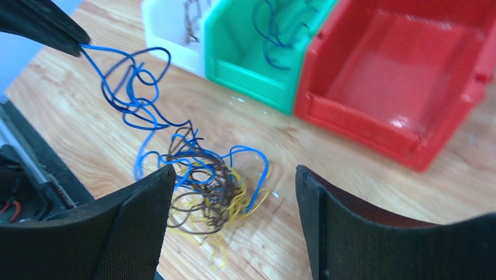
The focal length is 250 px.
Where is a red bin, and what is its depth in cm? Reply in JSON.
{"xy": [396, 76], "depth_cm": 25.5}
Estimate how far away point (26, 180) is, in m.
0.382
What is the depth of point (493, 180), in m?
0.199
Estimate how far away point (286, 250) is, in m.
0.231
